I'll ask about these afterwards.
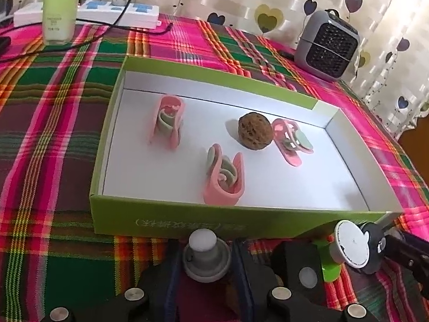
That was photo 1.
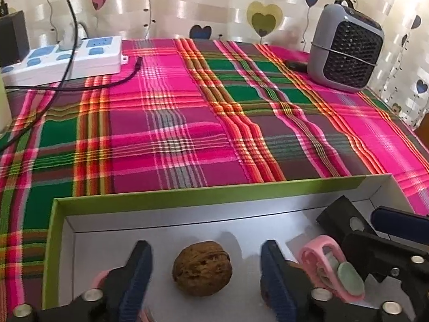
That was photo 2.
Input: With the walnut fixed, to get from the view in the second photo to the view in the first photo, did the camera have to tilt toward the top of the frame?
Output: no
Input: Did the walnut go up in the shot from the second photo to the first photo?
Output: yes
